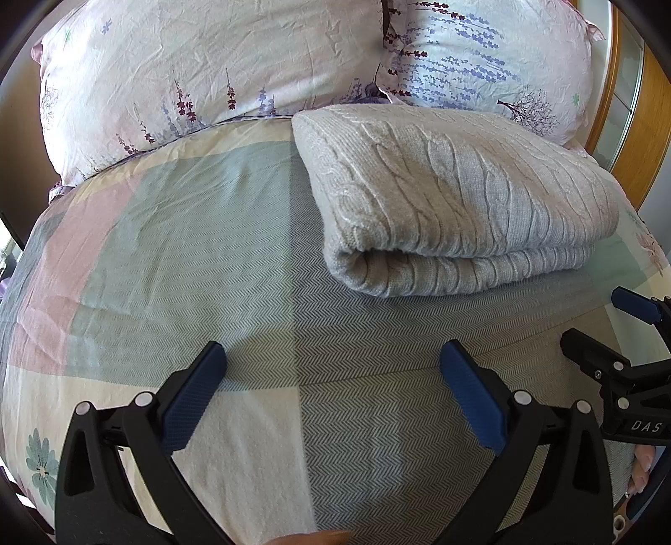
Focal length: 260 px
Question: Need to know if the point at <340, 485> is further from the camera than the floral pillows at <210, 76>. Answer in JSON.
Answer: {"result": false}

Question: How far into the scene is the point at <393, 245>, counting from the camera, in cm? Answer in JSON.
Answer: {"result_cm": 9}

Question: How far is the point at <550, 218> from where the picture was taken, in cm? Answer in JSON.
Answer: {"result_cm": 10}

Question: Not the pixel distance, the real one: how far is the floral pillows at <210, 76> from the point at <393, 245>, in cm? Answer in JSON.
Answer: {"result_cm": 27}

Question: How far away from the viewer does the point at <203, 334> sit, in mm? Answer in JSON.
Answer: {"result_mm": 112}

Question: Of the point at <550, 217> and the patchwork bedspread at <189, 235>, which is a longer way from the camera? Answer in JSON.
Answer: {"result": "patchwork bedspread at <189, 235>"}

